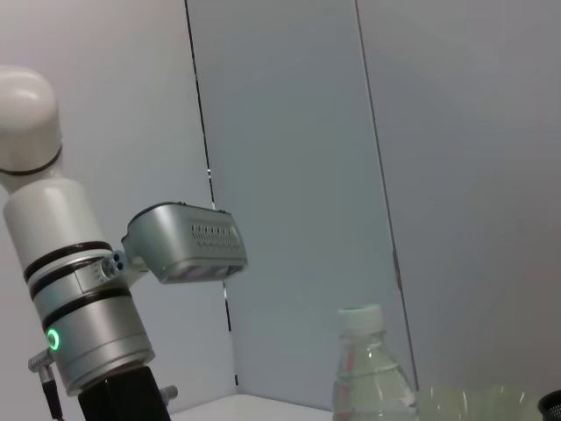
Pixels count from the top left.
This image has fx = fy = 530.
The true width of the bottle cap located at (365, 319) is 2.0 centimetres.
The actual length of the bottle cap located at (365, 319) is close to 2.9 centimetres.
